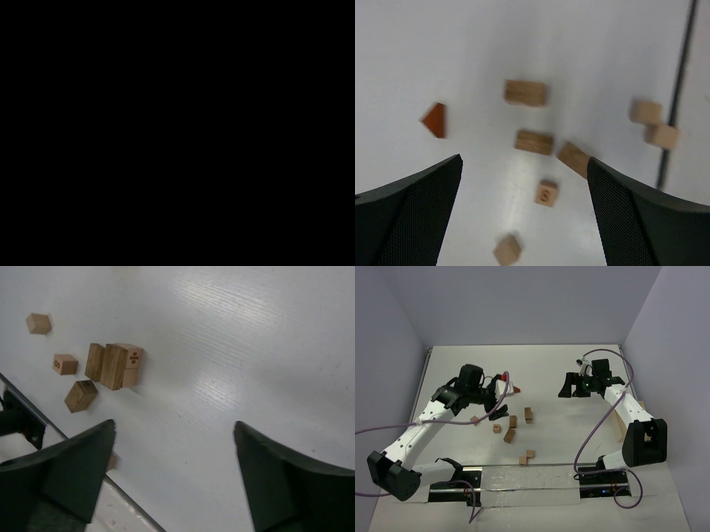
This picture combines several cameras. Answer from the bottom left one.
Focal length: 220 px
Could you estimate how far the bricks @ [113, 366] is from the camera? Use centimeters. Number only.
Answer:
29.5
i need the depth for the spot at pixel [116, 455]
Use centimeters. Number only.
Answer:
39.3
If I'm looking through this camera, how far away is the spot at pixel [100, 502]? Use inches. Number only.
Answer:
17.1
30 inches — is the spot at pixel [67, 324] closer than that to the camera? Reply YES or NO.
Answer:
YES
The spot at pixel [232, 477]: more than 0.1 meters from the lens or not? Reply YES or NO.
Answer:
YES
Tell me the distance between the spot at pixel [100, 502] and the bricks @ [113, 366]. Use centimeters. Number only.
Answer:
29.8
